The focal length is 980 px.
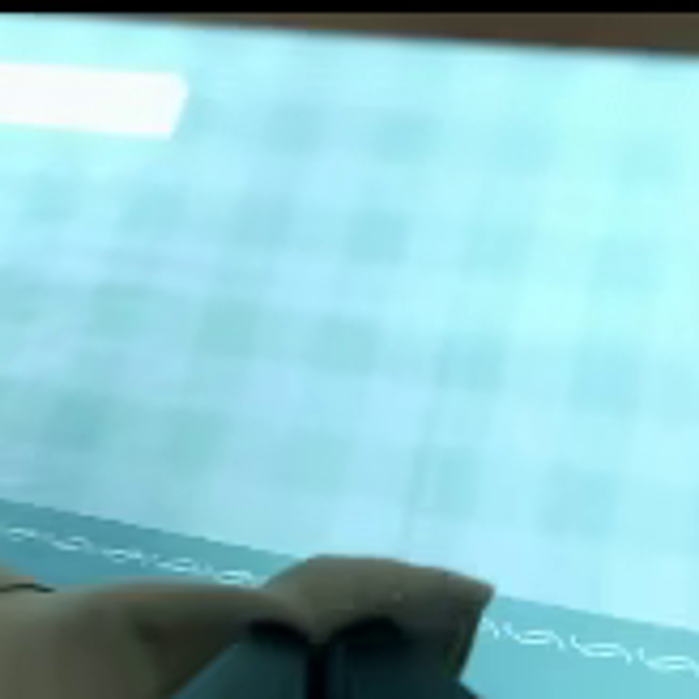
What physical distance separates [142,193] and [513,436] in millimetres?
312

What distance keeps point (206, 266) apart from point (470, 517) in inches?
9.70

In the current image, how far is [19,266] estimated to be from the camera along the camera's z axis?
681 mm

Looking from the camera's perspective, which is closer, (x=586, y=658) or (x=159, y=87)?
(x=586, y=658)

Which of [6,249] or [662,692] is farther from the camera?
[6,249]

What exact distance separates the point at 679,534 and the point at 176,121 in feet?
1.448

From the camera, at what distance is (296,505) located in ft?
1.898

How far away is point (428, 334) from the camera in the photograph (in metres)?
0.615

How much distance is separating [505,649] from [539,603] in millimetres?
32

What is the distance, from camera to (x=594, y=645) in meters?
0.517

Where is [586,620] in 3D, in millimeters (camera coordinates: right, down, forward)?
(128, 146, 523)

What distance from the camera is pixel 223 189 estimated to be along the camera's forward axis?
68.3 cm

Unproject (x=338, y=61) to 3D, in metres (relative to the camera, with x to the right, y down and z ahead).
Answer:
(-0.008, -0.205, 0.717)

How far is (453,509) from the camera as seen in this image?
56.2 centimetres

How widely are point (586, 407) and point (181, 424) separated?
24.8cm

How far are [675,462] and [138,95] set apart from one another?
454mm

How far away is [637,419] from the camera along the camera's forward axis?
572 millimetres

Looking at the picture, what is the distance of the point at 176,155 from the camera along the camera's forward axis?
701mm

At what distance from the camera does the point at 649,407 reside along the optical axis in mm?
574

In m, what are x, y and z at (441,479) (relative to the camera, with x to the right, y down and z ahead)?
(0.054, 0.076, 0.572)
